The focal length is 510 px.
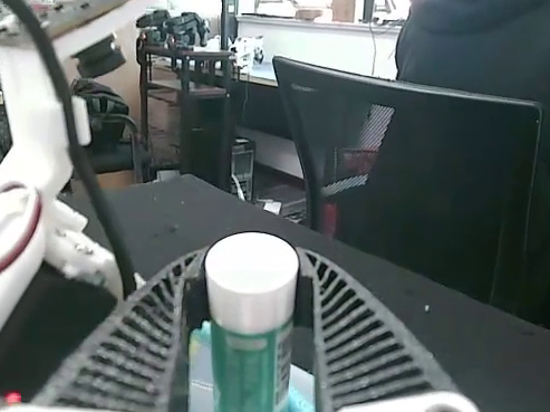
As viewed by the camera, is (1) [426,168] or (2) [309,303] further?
(1) [426,168]

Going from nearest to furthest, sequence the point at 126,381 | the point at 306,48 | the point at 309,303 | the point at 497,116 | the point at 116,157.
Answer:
the point at 126,381 → the point at 309,303 → the point at 497,116 → the point at 116,157 → the point at 306,48

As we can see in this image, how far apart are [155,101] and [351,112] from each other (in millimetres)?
1766

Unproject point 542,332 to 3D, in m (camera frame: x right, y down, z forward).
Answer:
(0.225, 0.106, 0.429)

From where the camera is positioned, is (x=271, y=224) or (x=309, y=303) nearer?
(x=309, y=303)

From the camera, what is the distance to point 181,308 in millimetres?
108

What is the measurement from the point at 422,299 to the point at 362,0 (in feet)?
8.689

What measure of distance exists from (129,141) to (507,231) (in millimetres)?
1792

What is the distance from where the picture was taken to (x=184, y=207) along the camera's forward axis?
0.623 meters

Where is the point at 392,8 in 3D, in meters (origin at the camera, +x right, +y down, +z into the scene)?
(0.654, -1.103, 2.763)

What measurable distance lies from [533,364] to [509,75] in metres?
0.415

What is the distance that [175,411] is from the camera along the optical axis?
0.089m

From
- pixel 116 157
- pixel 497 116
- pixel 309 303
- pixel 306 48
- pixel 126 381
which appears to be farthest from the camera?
pixel 306 48

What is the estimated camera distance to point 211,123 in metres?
2.209

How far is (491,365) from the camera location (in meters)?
0.388

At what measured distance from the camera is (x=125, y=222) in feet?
1.884

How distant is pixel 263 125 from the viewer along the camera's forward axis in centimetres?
277.1

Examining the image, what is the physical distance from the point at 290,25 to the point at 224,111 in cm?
109.4

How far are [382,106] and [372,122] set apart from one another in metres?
0.033

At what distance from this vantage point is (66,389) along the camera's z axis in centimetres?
8.5

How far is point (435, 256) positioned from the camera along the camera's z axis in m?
0.735

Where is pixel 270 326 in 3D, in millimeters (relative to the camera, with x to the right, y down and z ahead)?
(-1, 29, 122)
